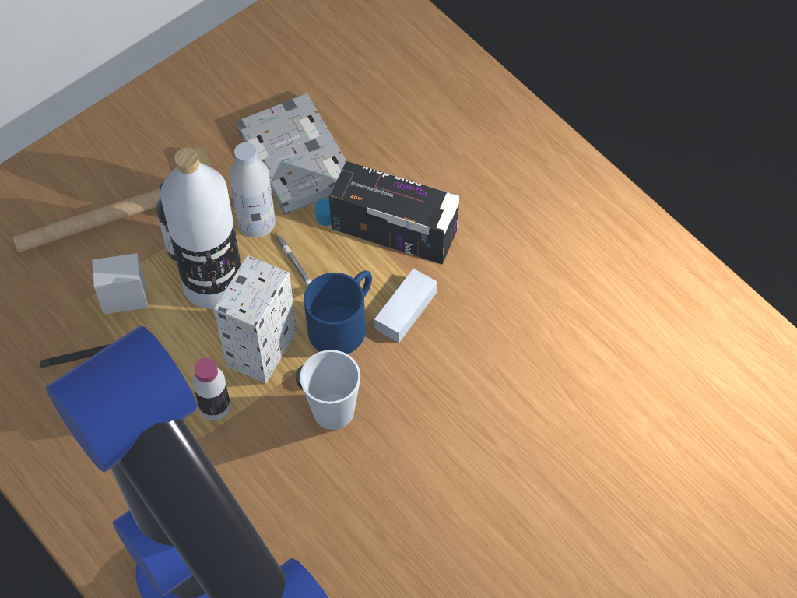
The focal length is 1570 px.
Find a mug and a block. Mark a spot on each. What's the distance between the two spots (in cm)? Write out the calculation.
Mug: at (336, 311), depth ~ 224.0 cm
Block: at (405, 305), depth ~ 221.5 cm
Gap in the image plane ~ 9.9 cm
Depth gap = 224.0 - 221.5 = 2.5 cm
Straight-line distance = sqrt(gap in the image plane**2 + depth gap**2) = sqrt(9.9**2 + 2.5**2) = 10.2 cm
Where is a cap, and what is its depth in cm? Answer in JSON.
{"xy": [323, 212], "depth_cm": 229.6}
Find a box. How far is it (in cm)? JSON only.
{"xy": [256, 318], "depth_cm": 205.2}
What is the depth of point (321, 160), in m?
2.350
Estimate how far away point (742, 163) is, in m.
3.315
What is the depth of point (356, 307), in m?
2.223
